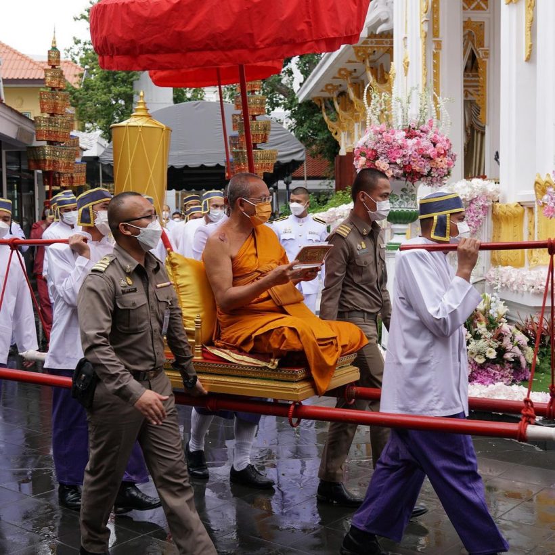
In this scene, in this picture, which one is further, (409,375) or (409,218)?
(409,218)

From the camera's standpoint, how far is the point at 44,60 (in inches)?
1780

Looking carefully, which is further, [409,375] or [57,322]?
[57,322]

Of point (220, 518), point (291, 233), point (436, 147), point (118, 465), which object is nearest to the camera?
point (118, 465)

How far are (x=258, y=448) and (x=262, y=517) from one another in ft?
5.27

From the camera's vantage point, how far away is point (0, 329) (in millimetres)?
6762

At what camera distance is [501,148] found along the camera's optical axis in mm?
10047

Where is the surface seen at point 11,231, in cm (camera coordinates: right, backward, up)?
(-435, -1320, 75)

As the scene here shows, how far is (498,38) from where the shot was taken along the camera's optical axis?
1557 centimetres

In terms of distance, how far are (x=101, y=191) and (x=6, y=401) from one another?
4.30m

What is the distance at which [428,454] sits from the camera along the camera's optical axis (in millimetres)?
4090

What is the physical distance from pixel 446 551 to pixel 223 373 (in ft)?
5.34

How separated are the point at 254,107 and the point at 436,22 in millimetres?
3671

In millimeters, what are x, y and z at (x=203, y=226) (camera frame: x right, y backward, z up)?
(-749, -8148, 516)

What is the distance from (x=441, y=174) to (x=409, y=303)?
491cm

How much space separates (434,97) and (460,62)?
0.95 meters

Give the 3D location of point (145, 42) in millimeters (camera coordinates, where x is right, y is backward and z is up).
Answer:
(-742, -4523, 1315)

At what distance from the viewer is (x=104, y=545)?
4.19 m

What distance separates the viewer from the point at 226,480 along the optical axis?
5.93 m

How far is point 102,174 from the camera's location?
109 feet

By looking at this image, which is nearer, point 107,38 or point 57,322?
point 107,38

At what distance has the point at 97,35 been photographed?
472 centimetres

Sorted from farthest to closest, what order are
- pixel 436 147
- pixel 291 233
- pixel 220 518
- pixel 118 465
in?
pixel 291 233 → pixel 436 147 → pixel 220 518 → pixel 118 465
